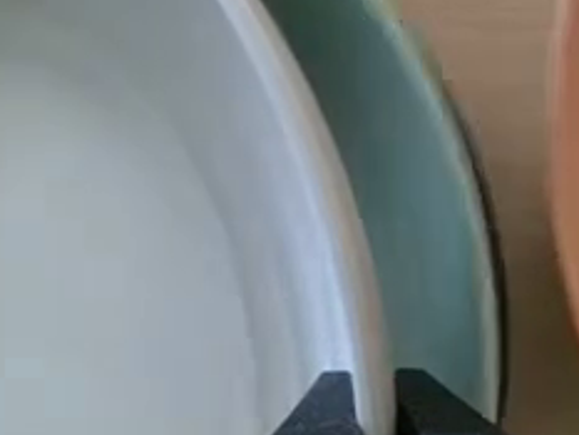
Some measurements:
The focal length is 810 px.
Query: What's nearer the camera in this picture, the surface at (x=344, y=224) or the surface at (x=125, y=28)?
Result: surface at (x=344, y=224)
Query: At what distance from the camera does the surface at (x=135, y=105) appear (cm)? Number only.
Result: 14.5
Query: Tell me how far into the scene the surface at (x=428, y=418) sits, measured from the camera. Report lengths in cm. Number only.
Result: 8.6
Query: need distance the surface at (x=428, y=418) to the surface at (x=344, y=224)
Report lengths in cm. Number only.
Result: 2.3
Query: What's the distance to the surface at (x=453, y=78) from the camera position (cm)? Number only.
Result: 17.1
Query: What's the as-the-crow-flies distance from the surface at (x=18, y=60) to the surface at (x=567, y=391) (cm)? Number only.
Result: 12.8
Query: please estimate depth for the surface at (x=567, y=391)
Report lengths in cm. Number only.
Result: 16.2
